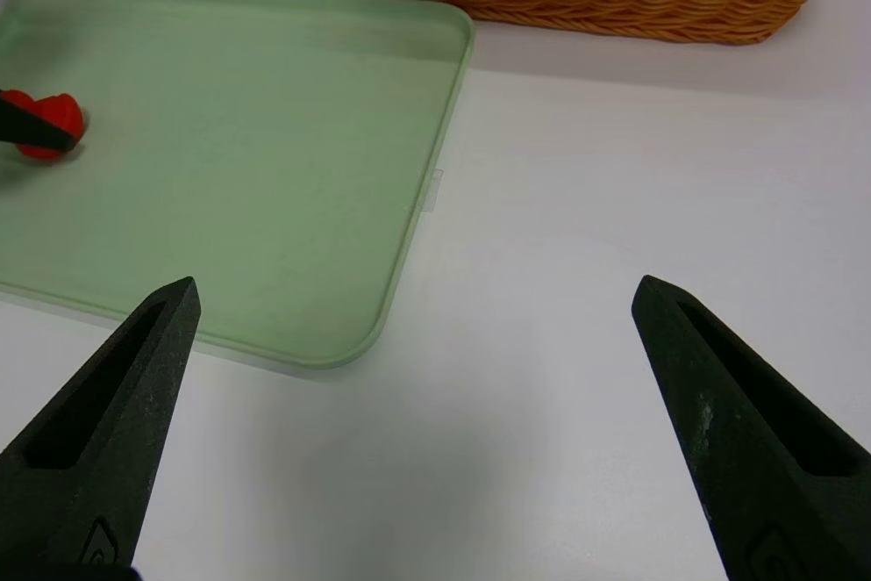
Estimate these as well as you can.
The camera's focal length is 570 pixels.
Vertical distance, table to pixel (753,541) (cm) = 17.5
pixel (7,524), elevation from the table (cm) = 20.4
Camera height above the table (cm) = 26.4
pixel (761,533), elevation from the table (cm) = 17.7
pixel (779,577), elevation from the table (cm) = 17.9
